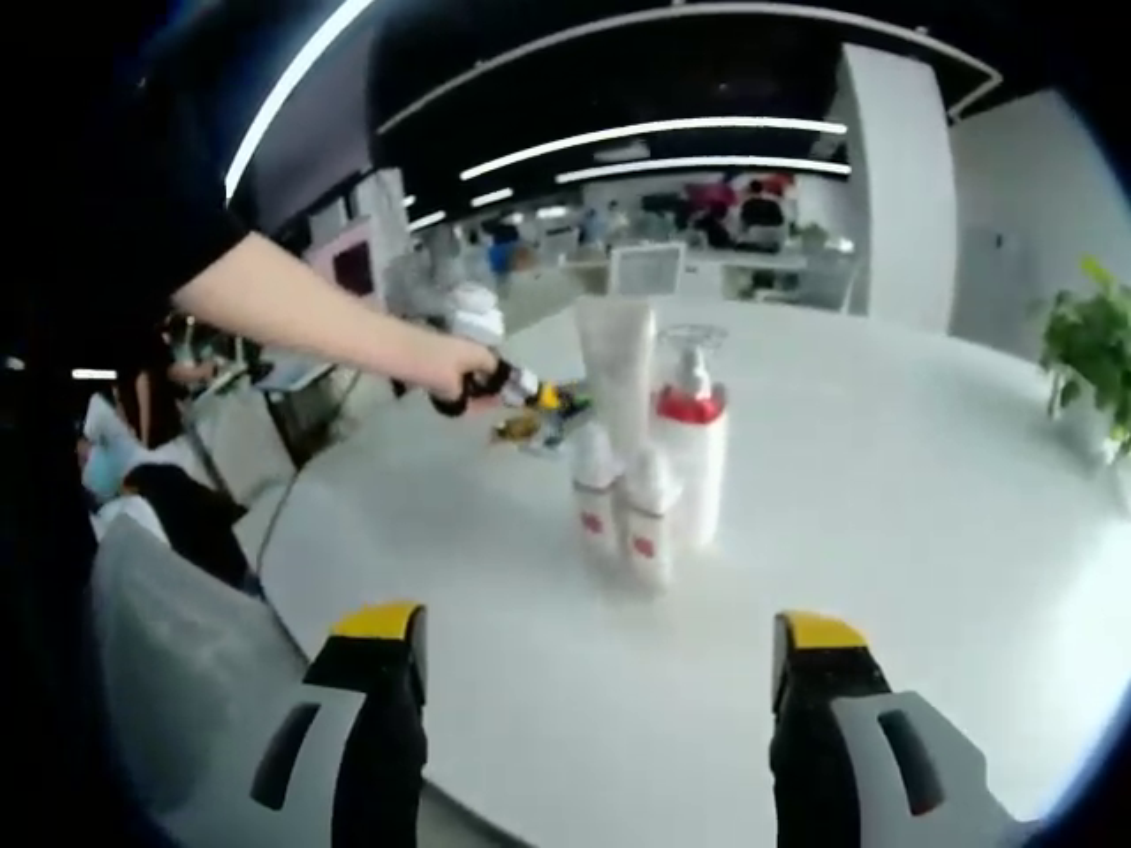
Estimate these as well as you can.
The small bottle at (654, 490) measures 3 cm across.
